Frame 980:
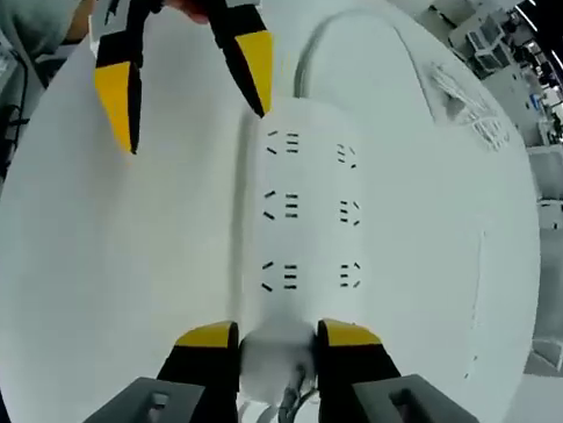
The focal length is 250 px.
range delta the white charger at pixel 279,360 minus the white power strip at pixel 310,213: -8.1cm
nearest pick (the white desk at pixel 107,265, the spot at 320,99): the white desk at pixel 107,265
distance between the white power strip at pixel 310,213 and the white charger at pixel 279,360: 10.6cm
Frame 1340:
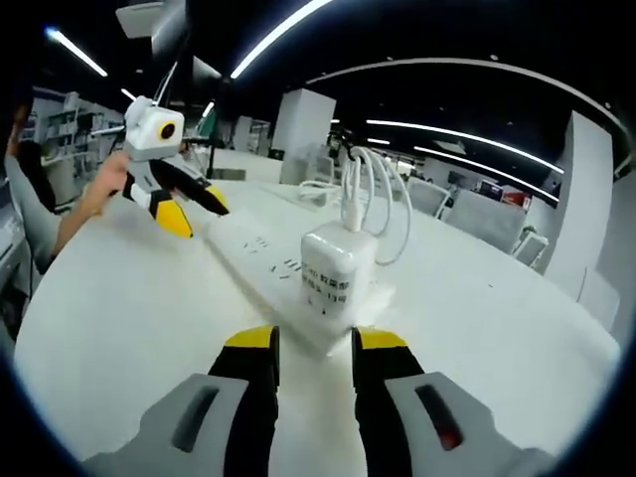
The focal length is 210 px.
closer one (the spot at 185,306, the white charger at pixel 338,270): the white charger at pixel 338,270
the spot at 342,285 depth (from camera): 11.2cm
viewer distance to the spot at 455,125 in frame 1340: 321.3cm
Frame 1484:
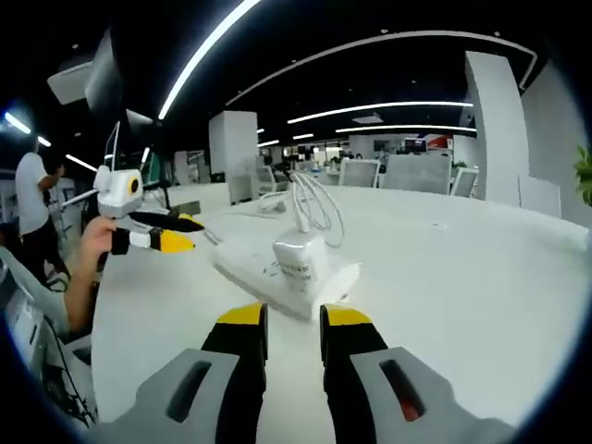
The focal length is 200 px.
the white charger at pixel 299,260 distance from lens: 15.7cm
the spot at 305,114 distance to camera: 446.8cm
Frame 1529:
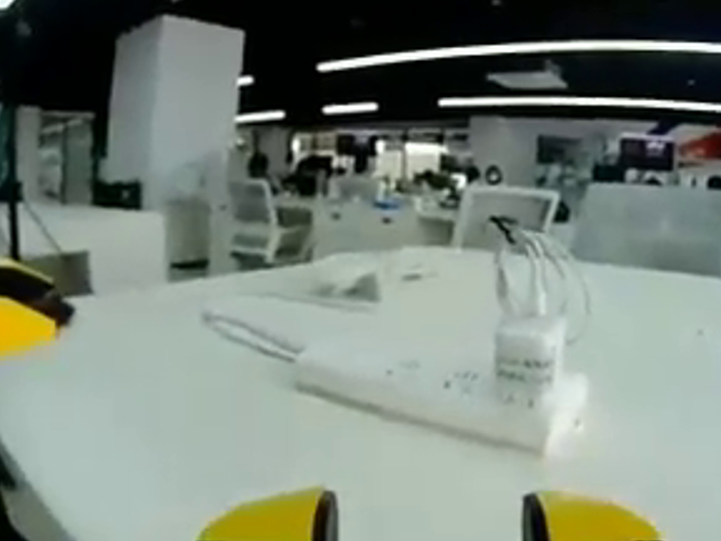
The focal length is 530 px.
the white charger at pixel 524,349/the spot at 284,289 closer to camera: the white charger at pixel 524,349
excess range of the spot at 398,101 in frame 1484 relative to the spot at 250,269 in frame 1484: 297.1cm
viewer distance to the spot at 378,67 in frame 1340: 244.4cm
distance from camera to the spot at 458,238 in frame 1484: 30.9cm
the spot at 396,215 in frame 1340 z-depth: 69.2cm
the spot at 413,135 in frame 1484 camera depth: 379.7cm
